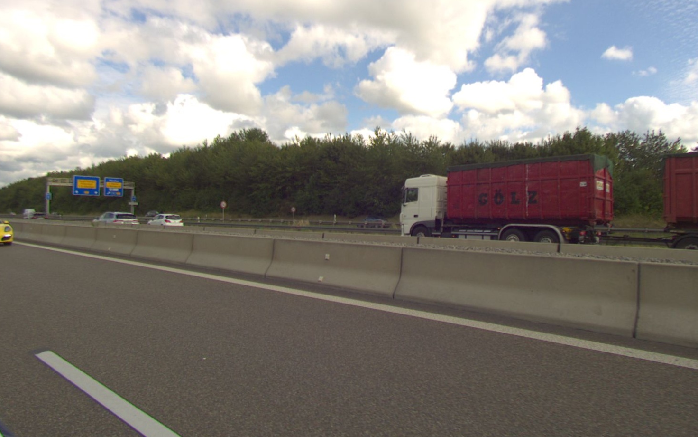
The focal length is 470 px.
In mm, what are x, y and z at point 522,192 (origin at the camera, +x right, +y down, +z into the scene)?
(7239, -1070, 19275)

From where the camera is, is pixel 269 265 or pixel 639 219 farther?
pixel 639 219

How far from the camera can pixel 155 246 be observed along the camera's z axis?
14118 millimetres

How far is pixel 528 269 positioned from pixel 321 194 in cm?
6588

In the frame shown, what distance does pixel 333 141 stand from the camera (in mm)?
75532

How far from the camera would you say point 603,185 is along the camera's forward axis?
1711cm

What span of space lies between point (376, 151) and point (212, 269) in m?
52.7

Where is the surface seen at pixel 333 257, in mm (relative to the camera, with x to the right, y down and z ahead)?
(-287, 701, 8836)

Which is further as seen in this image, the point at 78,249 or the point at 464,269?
the point at 78,249

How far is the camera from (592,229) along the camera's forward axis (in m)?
18.1

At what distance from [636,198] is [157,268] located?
15809 millimetres

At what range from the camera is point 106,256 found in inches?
628

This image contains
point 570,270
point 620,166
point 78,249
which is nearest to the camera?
point 570,270

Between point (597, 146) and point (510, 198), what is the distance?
30.5 meters

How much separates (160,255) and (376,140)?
53.3m

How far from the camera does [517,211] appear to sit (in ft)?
63.8

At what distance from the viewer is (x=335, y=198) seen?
68.9 metres

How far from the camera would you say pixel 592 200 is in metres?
17.4

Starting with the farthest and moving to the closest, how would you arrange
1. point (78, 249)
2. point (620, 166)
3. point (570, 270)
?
point (78, 249), point (620, 166), point (570, 270)

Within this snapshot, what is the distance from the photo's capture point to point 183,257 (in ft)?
41.7

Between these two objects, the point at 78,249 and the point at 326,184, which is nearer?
the point at 78,249

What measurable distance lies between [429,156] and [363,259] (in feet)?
176

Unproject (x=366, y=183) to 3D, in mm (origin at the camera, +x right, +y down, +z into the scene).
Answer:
(2565, -4942, 68649)
